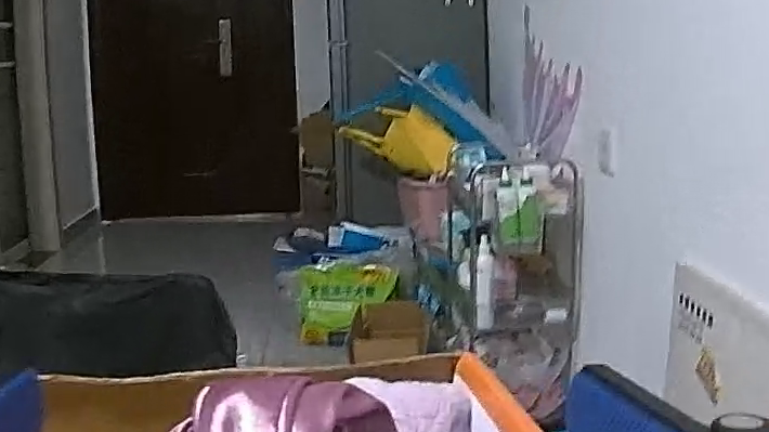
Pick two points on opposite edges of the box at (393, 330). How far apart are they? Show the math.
Real size ~ 19.6 cm
Endpoints: (350, 333), (428, 328)
Size in pixels = sqrt((428 - 350)**2 + (333 - 328)**2) = 78 px
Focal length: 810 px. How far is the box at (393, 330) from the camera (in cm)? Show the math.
Distance = focal length * real size / size in pixels = 810 * 19.6 / 78 = 203.5 cm
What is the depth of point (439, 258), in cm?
223.8
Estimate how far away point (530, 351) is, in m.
1.871
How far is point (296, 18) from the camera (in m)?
4.597
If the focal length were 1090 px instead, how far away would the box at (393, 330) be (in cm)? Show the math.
Distance = focal length * real size / size in pixels = 1090 * 19.6 / 78 = 273.9 cm
